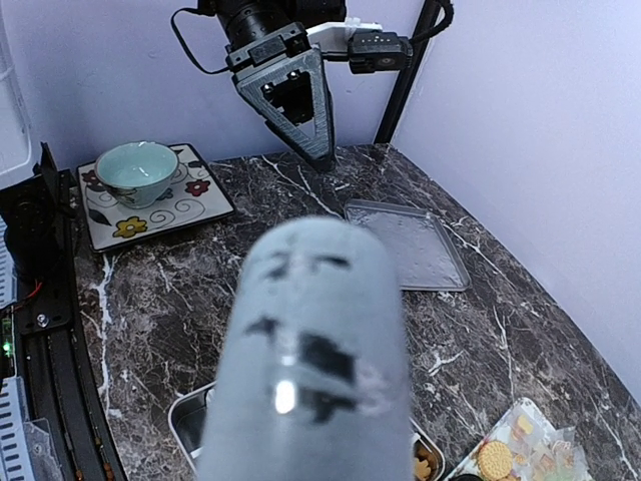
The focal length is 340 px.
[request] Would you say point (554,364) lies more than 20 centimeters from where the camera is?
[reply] yes
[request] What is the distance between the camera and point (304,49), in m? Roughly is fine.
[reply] In camera coordinates, point (304,49) has a depth of 0.23 meters.
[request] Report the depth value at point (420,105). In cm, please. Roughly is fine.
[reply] The camera is separated from point (420,105) by 74 centimeters.
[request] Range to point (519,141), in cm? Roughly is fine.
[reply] From the lens, point (519,141) is about 57 centimeters away.
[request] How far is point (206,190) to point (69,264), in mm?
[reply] distance from point (206,190) to point (69,264) is roughly 228 millimeters
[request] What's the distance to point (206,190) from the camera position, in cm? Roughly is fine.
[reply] From the viewpoint of this photo, point (206,190) is 50 centimeters away.
